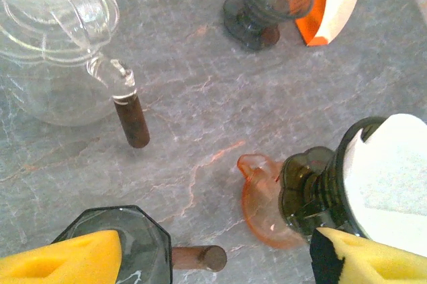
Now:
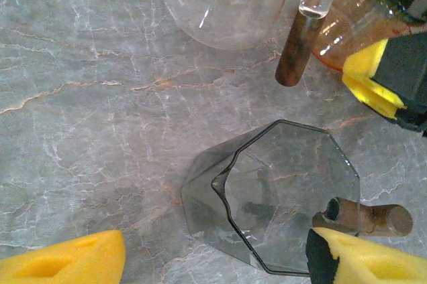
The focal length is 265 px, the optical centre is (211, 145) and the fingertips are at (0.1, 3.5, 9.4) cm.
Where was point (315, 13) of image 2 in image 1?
[127, 96]
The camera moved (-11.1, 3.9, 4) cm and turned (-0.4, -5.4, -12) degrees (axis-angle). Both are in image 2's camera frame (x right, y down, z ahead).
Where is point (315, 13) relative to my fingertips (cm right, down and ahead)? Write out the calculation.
Match in image 1: (127, 96)
Lens distortion: small
Corrected for the turn = (127, 96) rotated by (0.4, 5.4, 12) degrees = (165, 82)
Shift in x = 165 - 315 = -150 px
Pixels from centre = 165 - 211 = -46 px
Depth = (focal length * move right - pixels from centre * move ahead) / shift = (265 * (-11.1) - (-46) * 4) / (-150) = (-2941.5 - (-184)) / (-150) = -2757.5 / (-150) = 18.4 cm
Right of the camera: about 7.3 cm
Down from the camera: about -9.3 cm
From the fingertips = (right, down, depth) - fingertips = (7.3, -9.3, 18.4) - (0.1, 3.5, 9.4) = (7.2, -12.8, 9.0) cm
Would the fingertips close on that exact spot? no
